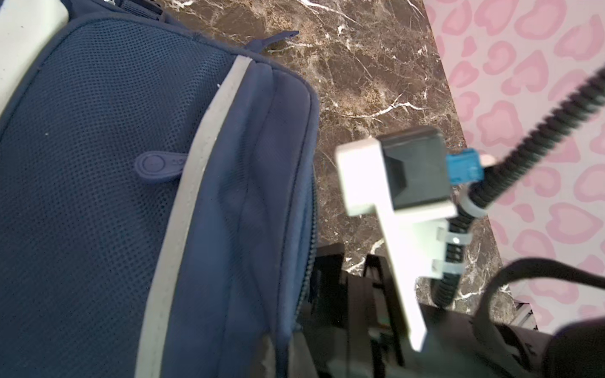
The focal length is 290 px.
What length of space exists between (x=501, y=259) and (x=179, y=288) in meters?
0.756

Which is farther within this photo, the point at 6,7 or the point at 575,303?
the point at 575,303

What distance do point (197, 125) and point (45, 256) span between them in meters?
0.080

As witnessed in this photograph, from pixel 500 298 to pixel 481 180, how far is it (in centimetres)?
58.1

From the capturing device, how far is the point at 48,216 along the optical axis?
108 millimetres

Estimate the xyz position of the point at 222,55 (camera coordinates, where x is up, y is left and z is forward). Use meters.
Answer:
(0.070, 0.046, 0.156)

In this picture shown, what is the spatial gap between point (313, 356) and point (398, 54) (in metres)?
0.556

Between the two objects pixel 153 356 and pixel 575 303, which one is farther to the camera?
pixel 575 303

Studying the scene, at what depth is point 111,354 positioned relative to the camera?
9.9 centimetres

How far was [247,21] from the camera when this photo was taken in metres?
0.358

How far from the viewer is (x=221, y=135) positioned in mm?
129

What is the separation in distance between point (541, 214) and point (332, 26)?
53.9 cm

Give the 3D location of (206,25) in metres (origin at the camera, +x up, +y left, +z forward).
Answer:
(0.178, 0.114, 0.322)

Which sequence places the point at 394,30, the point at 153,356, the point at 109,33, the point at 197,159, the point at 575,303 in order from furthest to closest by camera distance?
the point at 575,303 > the point at 394,30 > the point at 109,33 > the point at 197,159 > the point at 153,356

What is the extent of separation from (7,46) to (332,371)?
21.7cm

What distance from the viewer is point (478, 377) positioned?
131 millimetres

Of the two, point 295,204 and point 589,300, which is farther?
point 589,300

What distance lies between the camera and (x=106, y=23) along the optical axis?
14.4cm

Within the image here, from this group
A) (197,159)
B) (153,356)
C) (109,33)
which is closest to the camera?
(153,356)

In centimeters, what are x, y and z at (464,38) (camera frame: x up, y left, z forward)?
(31.4, -35.5, 66.2)

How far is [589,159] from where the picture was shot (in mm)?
549

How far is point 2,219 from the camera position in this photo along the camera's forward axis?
0.345 feet

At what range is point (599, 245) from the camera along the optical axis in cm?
55.8
